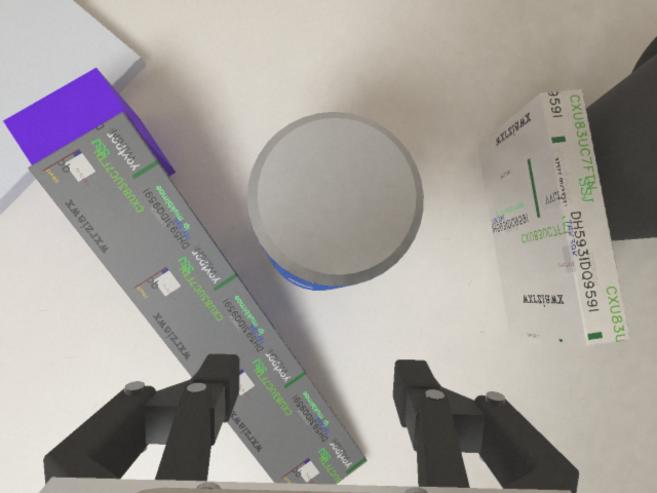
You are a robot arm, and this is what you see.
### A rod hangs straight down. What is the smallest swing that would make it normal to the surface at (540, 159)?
90 deg

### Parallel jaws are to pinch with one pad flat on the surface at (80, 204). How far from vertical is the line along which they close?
17 deg

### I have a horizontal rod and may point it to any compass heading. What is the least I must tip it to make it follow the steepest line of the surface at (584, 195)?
0 deg

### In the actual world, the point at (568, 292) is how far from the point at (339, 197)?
13.1 centimetres

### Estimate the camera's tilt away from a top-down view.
8 deg

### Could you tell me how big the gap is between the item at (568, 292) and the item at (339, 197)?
7.8 centimetres

